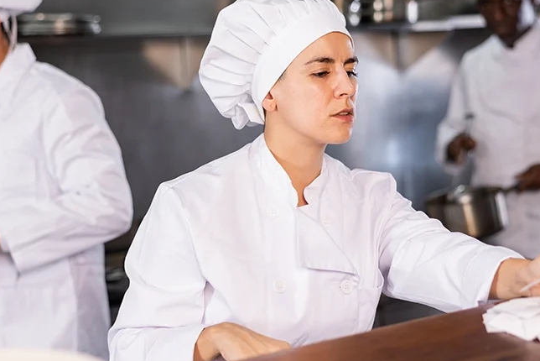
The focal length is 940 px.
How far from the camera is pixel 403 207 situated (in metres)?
1.86

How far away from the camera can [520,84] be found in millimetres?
3697

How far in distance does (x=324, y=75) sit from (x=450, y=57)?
265 centimetres

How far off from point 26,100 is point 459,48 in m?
2.34

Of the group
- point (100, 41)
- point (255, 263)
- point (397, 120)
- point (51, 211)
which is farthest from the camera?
point (397, 120)

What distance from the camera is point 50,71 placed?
2640 mm

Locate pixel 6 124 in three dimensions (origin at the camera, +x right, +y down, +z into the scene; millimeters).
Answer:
(-720, -152, 2550)

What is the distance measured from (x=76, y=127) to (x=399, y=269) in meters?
1.11

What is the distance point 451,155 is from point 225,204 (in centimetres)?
211

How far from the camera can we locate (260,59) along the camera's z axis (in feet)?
5.88

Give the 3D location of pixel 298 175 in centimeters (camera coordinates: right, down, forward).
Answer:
(5, -1, 179)

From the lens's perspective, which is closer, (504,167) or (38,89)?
(38,89)

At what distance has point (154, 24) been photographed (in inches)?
144

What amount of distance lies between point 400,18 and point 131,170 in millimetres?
1215

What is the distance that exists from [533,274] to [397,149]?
278 centimetres

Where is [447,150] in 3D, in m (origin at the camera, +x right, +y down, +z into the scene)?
(0.69, -0.12, 3.70)

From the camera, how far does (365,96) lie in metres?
4.13

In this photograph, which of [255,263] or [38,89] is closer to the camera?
[255,263]

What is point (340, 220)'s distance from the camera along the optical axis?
1.75 m

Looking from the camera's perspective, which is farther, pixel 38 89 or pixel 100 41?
pixel 100 41

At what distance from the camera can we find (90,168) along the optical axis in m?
2.46

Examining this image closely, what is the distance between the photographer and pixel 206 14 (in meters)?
3.75

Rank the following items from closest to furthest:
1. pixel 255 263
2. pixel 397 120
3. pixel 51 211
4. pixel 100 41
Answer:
1. pixel 255 263
2. pixel 51 211
3. pixel 100 41
4. pixel 397 120
